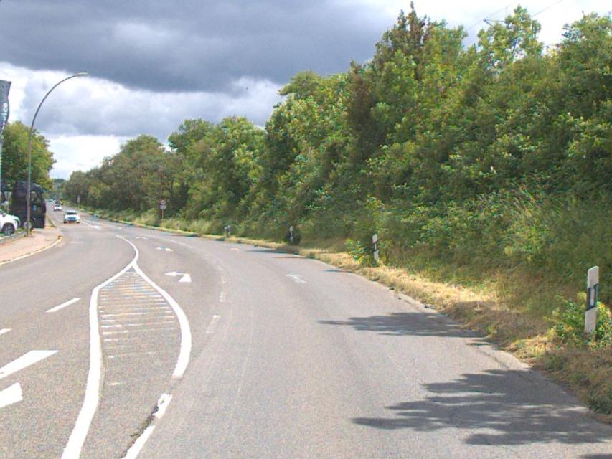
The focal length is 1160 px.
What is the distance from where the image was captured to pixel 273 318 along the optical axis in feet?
59.3

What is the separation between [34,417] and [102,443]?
1185mm

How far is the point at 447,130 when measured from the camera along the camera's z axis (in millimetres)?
39007

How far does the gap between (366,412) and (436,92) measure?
36.0 metres

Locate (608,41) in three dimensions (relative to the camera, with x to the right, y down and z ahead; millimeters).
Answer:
(7406, -4382, 28031)

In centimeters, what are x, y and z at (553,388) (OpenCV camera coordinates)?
(234, 143, 1087)

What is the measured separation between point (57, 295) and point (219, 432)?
1574cm

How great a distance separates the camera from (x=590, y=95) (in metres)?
24.8

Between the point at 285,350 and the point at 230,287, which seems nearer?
the point at 285,350

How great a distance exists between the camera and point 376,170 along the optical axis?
4892 centimetres

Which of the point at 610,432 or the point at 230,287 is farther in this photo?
the point at 230,287

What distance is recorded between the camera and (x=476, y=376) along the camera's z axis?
11.5 meters

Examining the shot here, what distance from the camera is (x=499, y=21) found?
39.0m

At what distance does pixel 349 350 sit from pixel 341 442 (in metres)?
5.71

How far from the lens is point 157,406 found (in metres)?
9.48

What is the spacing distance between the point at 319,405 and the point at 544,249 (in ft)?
38.9

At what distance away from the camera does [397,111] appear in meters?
44.5

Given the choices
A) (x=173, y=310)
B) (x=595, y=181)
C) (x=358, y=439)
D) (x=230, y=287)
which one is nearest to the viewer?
(x=358, y=439)

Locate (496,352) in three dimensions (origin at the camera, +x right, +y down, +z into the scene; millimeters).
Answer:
(2257, 1390, 13672)

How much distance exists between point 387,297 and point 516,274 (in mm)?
2588

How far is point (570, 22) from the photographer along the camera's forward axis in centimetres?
2888

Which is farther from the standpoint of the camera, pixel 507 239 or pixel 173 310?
pixel 507 239

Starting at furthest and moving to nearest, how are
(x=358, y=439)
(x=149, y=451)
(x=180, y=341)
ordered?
(x=180, y=341)
(x=358, y=439)
(x=149, y=451)
